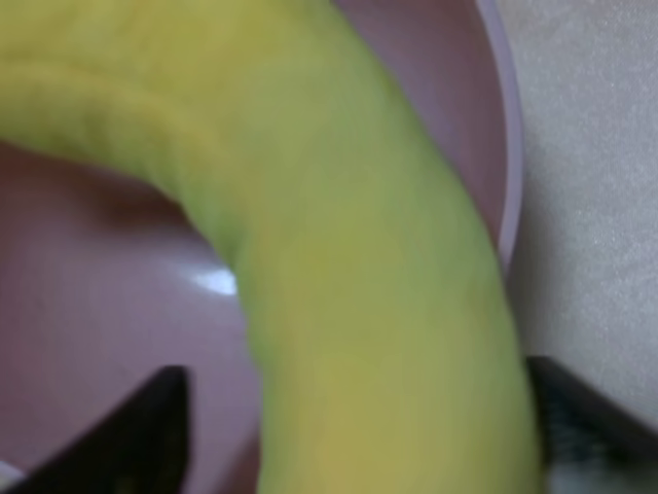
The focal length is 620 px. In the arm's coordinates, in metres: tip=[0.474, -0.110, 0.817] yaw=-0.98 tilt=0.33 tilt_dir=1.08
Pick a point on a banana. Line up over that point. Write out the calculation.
Banana: pixel (339, 257)
Where the gripper would land: (344, 403)
Offset right in the image ≈ 0.001 m
Offset up in the image ≈ 0.031 m
Image right, in the arm's axes = (cos(yaw), sin(yaw)) = (cos(-0.98), sin(-0.98)) = (0.557, -0.830)
Image up, in the arm's axes = (-sin(yaw), cos(yaw)) = (0.830, 0.557)
Move = offset right × image right + offset up × image up = 0.001 × (0.557, -0.830) + 0.031 × (0.830, 0.557) = (0.026, 0.016) m
Target = tip + move = (0.474, -0.110) + (0.026, 0.016) = (0.500, -0.094) m
Distance to move = √(0.026² + 0.016²) = 0.031 m
Lined up before the move (within 0.02 m)? 0.031 ≥ 0.02, so no
